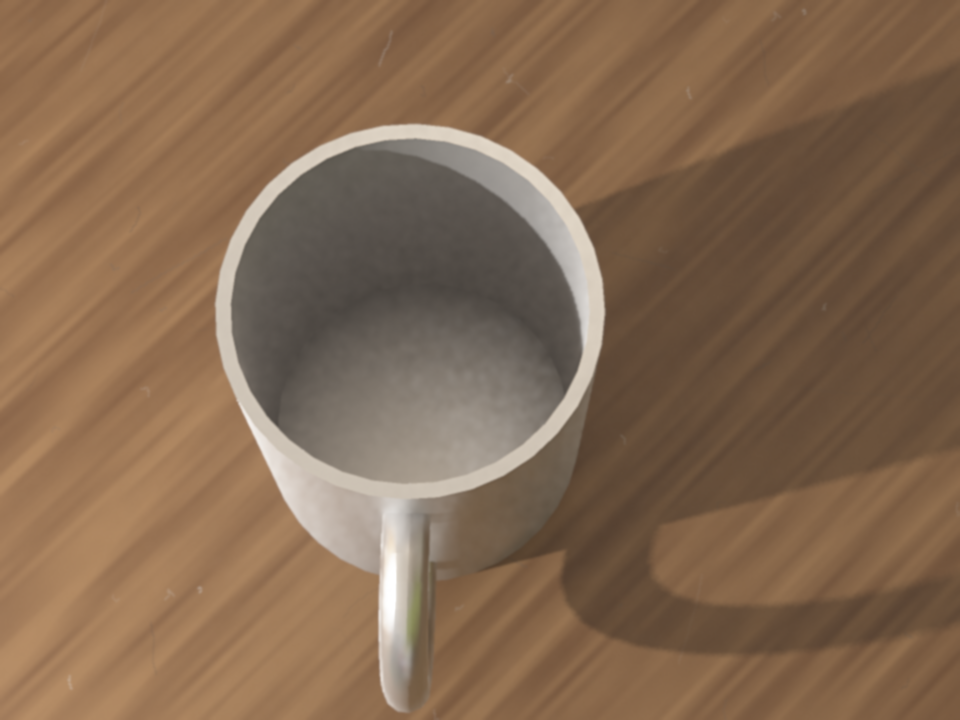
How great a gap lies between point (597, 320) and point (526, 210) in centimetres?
3.8

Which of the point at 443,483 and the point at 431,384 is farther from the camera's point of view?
the point at 431,384

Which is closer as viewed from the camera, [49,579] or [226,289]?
[226,289]

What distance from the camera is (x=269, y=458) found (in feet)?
1.496

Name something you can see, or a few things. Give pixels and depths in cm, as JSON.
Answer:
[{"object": "mug", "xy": [413, 360], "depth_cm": 53.6}]

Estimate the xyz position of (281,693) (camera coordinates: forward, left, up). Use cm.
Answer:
(51.9, 4.8, -8.0)

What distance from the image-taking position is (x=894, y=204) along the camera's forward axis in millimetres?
550

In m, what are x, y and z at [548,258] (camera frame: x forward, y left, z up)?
(0.469, -0.015, 0.022)

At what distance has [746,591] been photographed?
52.6 centimetres

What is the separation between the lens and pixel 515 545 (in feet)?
1.703

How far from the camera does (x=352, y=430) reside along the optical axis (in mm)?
531

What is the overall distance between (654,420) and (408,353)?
63 mm

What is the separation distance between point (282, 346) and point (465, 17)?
10.8 cm

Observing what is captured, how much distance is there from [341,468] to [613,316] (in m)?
0.079

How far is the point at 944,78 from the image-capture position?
558 millimetres

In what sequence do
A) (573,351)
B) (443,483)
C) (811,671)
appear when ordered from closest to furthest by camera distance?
(443,483) < (573,351) < (811,671)

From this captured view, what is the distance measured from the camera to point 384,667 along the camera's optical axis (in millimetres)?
440

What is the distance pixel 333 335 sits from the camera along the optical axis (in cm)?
53.7
